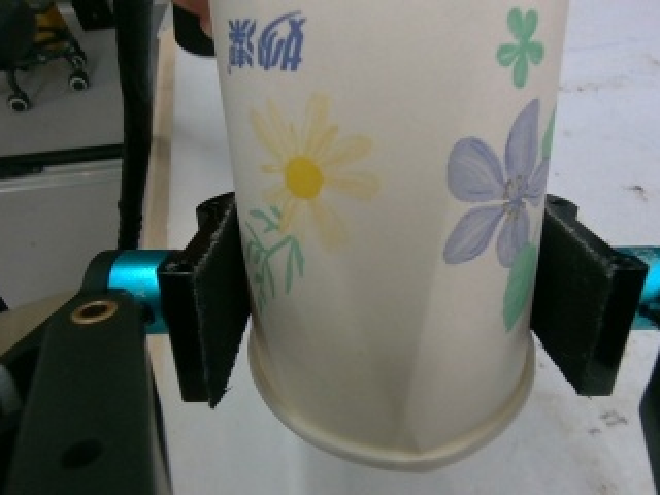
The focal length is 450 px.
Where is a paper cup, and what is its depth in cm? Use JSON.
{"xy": [390, 95], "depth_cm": 6.4}
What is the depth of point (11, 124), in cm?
164.0
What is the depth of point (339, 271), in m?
0.076
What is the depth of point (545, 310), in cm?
9.4
